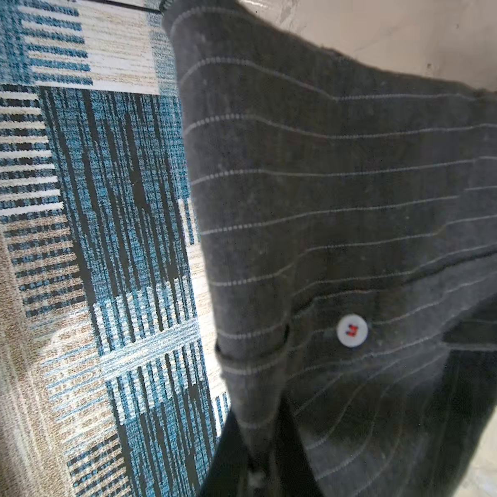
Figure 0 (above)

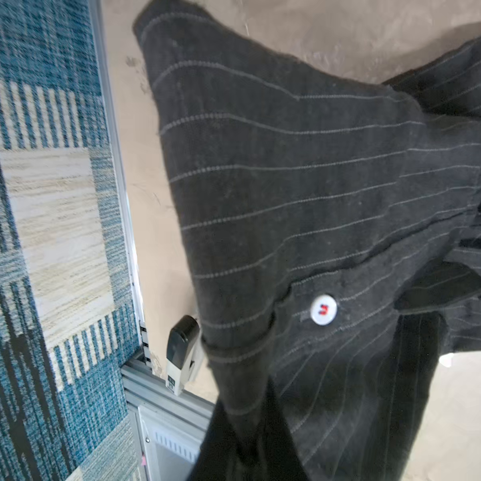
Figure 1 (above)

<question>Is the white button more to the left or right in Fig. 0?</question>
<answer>right</answer>
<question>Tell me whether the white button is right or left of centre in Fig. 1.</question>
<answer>right</answer>
